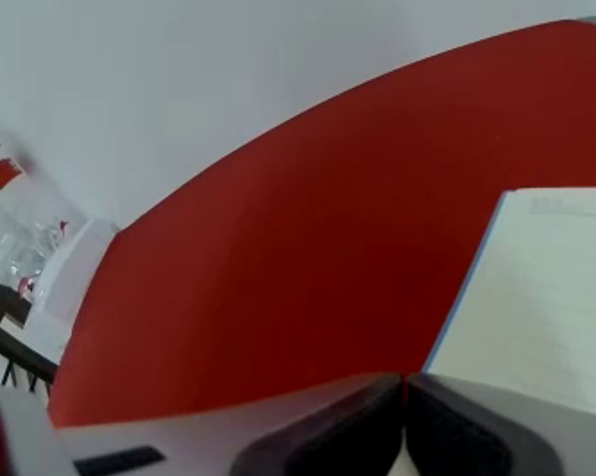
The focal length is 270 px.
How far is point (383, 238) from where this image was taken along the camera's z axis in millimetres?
177

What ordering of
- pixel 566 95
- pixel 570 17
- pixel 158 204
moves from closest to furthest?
pixel 566 95 < pixel 570 17 < pixel 158 204

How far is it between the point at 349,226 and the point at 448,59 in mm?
339

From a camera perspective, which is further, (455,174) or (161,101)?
(161,101)

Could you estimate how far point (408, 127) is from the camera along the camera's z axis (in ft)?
0.816

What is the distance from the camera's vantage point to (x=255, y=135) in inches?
20.40

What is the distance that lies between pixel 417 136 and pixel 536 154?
11.5 centimetres

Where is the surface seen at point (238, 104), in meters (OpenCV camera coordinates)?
(-0.117, -0.236, 0.485)

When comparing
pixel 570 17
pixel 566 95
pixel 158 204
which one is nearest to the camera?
pixel 566 95

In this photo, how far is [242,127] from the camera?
51.4cm

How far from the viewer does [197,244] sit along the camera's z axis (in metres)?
0.358

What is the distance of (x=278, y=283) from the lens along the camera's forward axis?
216mm

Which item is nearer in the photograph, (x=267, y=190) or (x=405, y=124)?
(x=405, y=124)

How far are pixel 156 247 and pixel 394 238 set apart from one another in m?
0.414

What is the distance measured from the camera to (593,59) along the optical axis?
0.150 m

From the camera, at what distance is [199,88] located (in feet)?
1.554

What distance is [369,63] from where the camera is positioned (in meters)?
0.402

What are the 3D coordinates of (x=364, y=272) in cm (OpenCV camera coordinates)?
(4.2, 2.3, 17.0)

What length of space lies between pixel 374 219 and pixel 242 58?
403 millimetres

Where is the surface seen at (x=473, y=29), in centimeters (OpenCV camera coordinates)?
(26.0, -36.2, 32.0)

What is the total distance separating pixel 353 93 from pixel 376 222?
0.313 metres

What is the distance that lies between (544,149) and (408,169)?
0.110m
